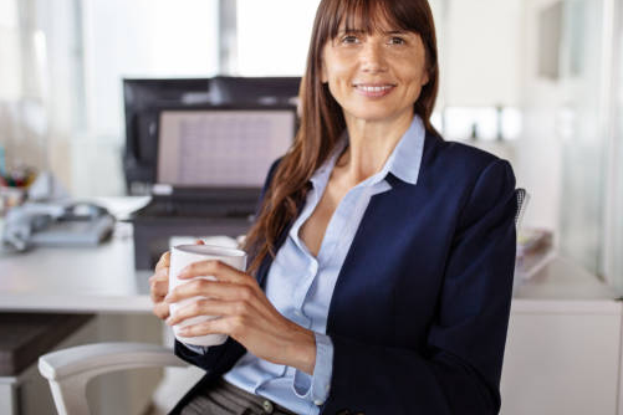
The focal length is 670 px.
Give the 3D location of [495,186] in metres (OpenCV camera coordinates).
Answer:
(0.29, -0.03, 1.06)

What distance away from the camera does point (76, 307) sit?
1578 mm

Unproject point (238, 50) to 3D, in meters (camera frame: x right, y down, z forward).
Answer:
(-0.58, -1.25, 5.36)

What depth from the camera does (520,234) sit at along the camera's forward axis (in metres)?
1.76

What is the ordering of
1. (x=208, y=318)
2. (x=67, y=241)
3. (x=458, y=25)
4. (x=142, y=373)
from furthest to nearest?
(x=458, y=25), (x=142, y=373), (x=67, y=241), (x=208, y=318)

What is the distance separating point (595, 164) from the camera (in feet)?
13.5

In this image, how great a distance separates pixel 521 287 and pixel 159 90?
1.48 m

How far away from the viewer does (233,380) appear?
1213 mm

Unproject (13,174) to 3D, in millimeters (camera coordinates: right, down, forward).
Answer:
(-1133, -125, 2591)

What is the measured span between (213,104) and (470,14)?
3.60m

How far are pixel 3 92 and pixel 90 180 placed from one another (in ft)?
5.39

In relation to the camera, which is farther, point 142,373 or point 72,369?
point 142,373

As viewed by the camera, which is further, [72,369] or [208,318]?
[72,369]

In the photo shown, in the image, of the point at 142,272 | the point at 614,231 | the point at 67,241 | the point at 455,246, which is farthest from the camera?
the point at 614,231

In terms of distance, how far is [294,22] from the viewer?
5.24m

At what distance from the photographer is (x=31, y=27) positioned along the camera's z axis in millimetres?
4936

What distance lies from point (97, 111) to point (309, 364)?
16.1 ft

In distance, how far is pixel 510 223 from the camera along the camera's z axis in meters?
1.05

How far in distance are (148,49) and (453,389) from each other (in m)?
4.84

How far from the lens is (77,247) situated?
216cm

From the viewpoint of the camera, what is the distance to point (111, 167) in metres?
5.46

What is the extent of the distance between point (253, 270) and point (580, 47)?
365 centimetres

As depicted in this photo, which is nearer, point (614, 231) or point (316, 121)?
point (316, 121)
